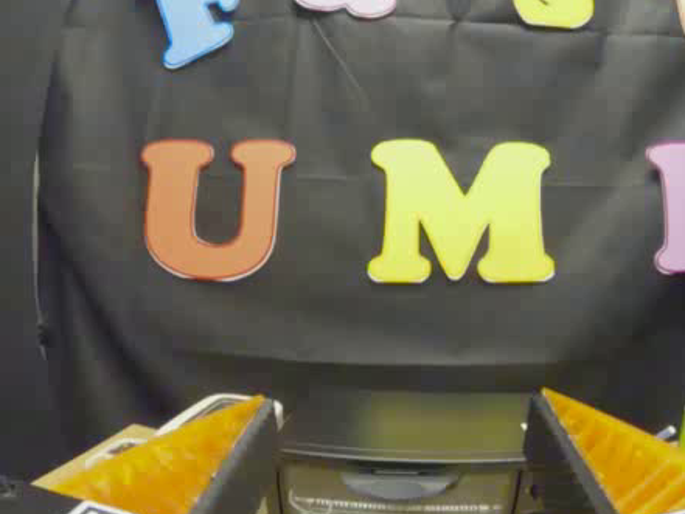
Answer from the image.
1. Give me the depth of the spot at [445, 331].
88.9 cm
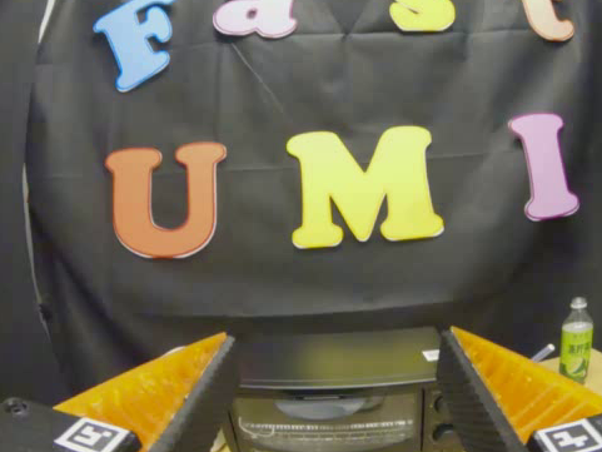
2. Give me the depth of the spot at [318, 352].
59.6 cm
